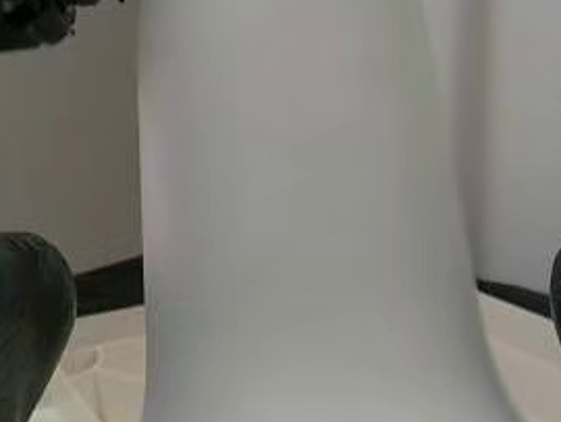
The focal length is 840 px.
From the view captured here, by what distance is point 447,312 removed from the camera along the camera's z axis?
91mm

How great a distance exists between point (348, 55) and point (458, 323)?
0.107ft

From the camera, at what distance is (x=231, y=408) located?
0.080m

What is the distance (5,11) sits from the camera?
12.9 cm

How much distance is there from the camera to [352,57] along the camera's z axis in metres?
0.097

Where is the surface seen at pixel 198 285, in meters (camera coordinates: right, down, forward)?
(-0.009, 0.008, 0.087)

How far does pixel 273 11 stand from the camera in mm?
98

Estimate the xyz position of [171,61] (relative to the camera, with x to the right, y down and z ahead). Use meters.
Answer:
(-0.013, -0.018, 0.101)

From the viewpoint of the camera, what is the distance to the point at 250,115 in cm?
9.4

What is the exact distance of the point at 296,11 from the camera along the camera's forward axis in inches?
3.85

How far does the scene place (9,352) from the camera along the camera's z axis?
8.5cm

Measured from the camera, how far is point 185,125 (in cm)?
9.6

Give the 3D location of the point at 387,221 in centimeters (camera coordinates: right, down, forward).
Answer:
(1.2, 0.1, 9.2)
